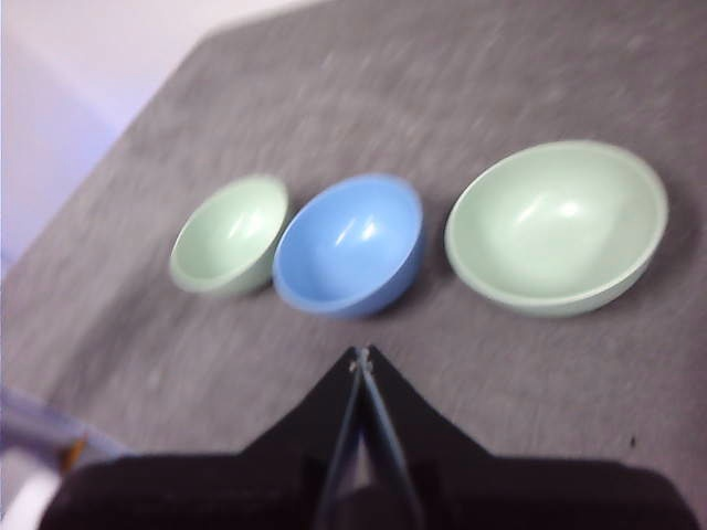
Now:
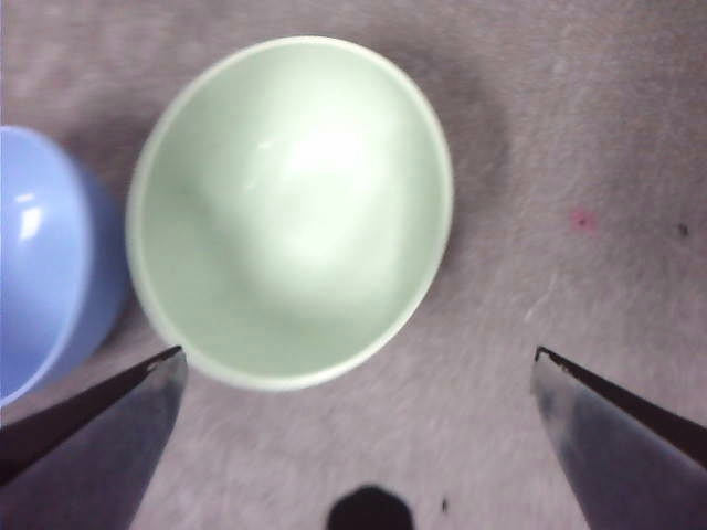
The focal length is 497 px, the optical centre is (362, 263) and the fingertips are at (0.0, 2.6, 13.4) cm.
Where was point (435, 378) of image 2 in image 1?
[635, 357]
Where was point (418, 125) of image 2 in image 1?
[643, 193]
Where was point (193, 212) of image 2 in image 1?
[475, 234]
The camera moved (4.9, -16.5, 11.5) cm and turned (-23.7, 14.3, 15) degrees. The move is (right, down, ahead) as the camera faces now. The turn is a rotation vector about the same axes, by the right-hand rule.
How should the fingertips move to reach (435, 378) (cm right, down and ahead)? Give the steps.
Match in image 1: (635, 357)
Lens distortion: small
With the camera's turn undone = (635, 357) rotated by (23.7, -14.3, -15) degrees = (484, 96)
Parallax in y = 96 - 378 = -282 px
Pixels from centre = 96 - 263 = -167 px
Depth = (focal length × move down - pixels from centre × move ahead) / parallax = (497 × (-16.5) - (-167) × 11.5) / (-282) = (-8200.5 - (-1920.5)) / (-282) = -6280 / (-282) = 22.3 cm
Right of the camera = (x - centre x) × depth / focal length = (435 - 362) × 22.3 / 497 = 3.3 cm
Down from the camera = (y - centre y) × depth / focal length = (378 - 263) × 22.3 / 497 = 5.2 cm
Offset = (right, down, depth) - fingertips = (3.3, 5.2, 22.3) - (0.0, 2.6, 13.4) = (3.3, 2.6, 8.9) cm
Between the fingers? no
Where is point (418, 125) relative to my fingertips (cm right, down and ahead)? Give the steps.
Match in image 1: (643, 193)
Lens distortion: small
With the camera's turn undone = (643, 193) rotated by (23.7, -14.3, -15) degrees = (475, -87)
Parallax in y = -87 - 125 = -212 px
Pixels from centre = -87 - 263 = -350 px
Depth = (focal length × move down - pixels from centre × move ahead) / parallax = (497 × (-16.5) - (-350) × 11.5) / (-212) = (-8200.5 - (-4025)) / (-212) = -4175.5 / (-212) = 19.7 cm
Right of the camera = (x - centre x) × depth / focal length = (418 - 362) × 19.7 / 497 = 2.2 cm
Down from the camera = (y - centre y) × depth / focal length = (125 - 263) × 19.7 / 497 = -5.5 cm
Offset = (right, down, depth) - fingertips = (2.2, -5.5, 19.7) - (0.0, 2.6, 13.4) = (2.2, -8.1, 6.3) cm
Between the fingers? no
